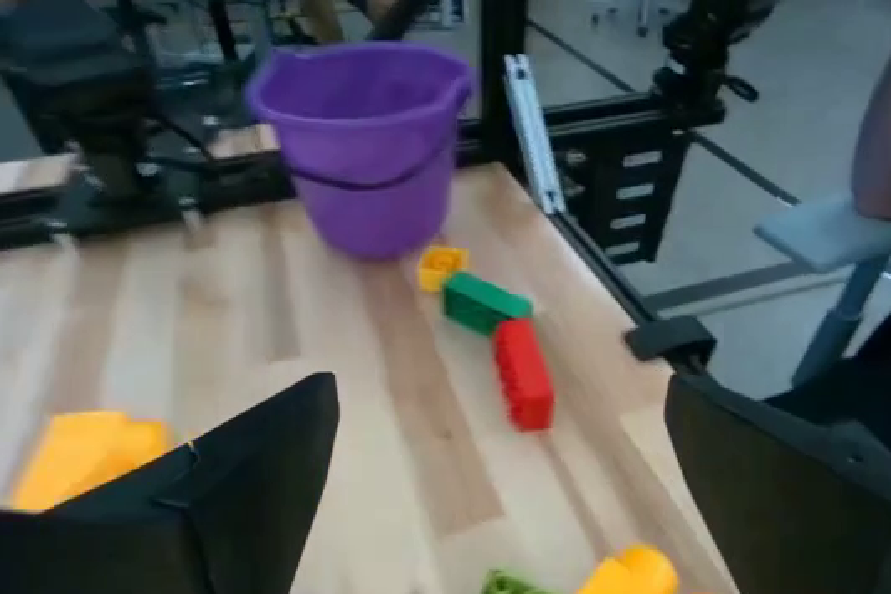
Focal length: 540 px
If the red brick @ 523,372 were turned to face away from the purple cup, which way would it face in the image, right or left?

right

In top-left-origin pixel coordinates, is the y of the green brick @ 488,302 minus the y of the purple cup negative or positive?

positive

In a 180-degree rotated copy of this photo, is the gripper to the right of the purple cup?

no

